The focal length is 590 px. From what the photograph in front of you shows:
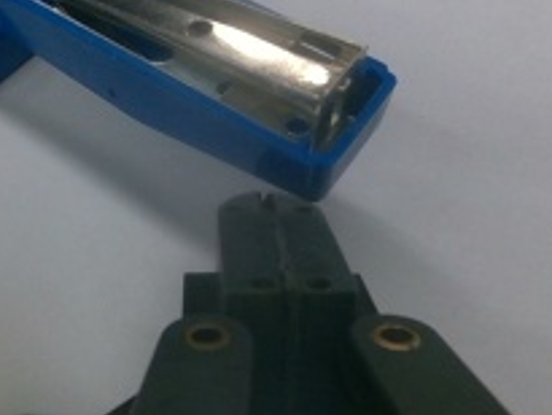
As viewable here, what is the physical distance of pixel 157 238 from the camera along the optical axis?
11.6 cm

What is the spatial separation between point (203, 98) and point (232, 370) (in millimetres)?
47

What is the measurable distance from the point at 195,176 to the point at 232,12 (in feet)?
0.127

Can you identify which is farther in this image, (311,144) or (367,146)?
(367,146)

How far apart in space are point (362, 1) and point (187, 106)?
8.1cm

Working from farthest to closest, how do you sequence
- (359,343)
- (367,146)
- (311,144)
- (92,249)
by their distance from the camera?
(367,146) → (92,249) → (311,144) → (359,343)

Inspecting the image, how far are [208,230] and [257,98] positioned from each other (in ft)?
0.119

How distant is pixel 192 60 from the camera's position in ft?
0.310

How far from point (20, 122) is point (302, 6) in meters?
0.078

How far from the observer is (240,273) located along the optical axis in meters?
0.077

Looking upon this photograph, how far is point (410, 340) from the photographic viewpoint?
0.069 m

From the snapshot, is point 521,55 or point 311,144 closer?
point 311,144

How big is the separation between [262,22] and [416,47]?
67 mm

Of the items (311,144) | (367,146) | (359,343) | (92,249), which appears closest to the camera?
(359,343)

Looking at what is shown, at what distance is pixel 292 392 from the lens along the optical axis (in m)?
0.075

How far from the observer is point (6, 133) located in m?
0.125

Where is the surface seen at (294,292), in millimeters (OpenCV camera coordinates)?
(2, 10, 73)

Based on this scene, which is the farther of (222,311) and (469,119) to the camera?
(469,119)

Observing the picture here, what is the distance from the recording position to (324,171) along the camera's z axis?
0.090m

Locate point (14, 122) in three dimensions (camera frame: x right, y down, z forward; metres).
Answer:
(-0.059, -0.019, 0.126)

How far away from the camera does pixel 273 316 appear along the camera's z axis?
0.240 feet

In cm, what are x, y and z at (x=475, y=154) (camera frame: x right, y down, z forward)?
(4.4, -1.2, 13.5)

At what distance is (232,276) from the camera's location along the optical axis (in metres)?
0.076
